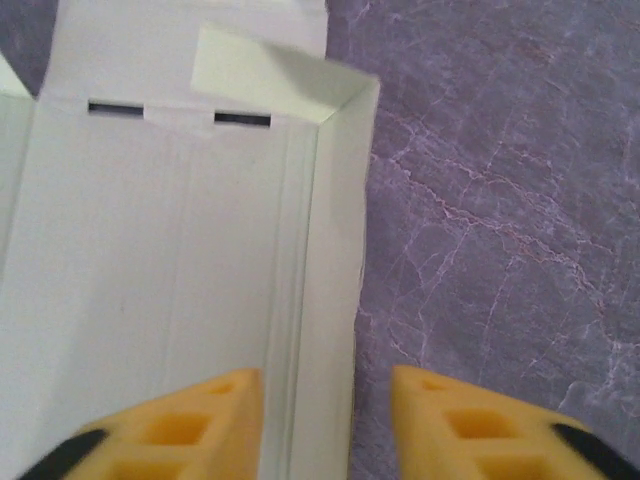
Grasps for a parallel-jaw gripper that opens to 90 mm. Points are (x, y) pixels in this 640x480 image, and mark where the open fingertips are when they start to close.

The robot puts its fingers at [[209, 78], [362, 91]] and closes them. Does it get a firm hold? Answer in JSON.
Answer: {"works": false, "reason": "slips"}

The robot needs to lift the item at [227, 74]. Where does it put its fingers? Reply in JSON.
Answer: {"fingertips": [[254, 132], [334, 59]]}

